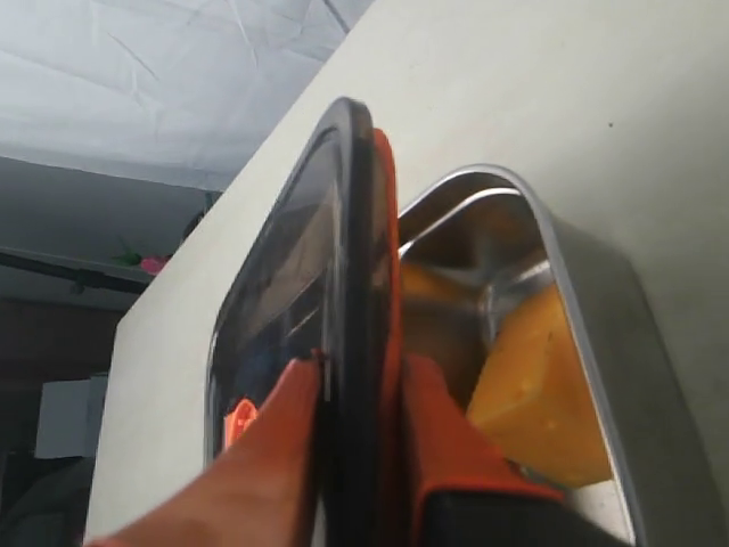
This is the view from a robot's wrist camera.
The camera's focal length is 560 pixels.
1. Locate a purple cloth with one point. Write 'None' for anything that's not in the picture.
None
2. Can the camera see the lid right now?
yes
